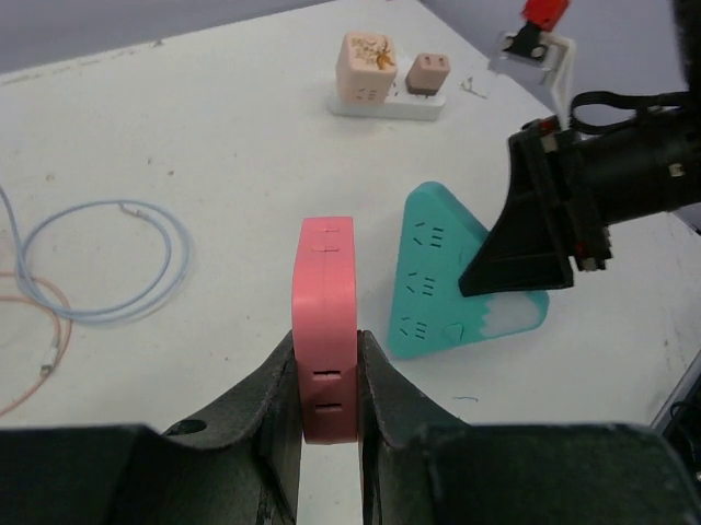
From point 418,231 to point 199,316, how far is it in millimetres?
201

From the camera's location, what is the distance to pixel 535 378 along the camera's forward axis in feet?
1.334

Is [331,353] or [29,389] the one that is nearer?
[331,353]

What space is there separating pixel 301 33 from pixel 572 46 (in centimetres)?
47.8

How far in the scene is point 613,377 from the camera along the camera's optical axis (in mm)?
427

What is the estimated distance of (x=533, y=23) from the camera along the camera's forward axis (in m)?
0.234

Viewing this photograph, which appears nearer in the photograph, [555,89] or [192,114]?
[555,89]

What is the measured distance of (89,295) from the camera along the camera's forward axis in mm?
356

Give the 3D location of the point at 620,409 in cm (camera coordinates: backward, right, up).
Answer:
(-41.0, 25.5, -14.0)

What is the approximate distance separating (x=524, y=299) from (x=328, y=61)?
0.452 meters

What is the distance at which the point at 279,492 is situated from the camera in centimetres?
9.0

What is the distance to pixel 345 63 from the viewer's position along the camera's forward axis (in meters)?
0.472

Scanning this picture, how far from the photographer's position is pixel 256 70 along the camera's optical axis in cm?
54.9

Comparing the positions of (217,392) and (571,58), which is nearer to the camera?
(571,58)

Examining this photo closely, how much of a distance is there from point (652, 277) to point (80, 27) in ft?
2.466

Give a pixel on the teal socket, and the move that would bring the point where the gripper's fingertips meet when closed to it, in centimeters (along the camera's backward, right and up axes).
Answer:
(438, 279), offset (-17.4, 6.9, 1.4)

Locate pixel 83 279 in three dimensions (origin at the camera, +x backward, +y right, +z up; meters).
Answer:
(-0.362, -0.235, -0.012)

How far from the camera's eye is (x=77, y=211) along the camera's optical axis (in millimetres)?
393
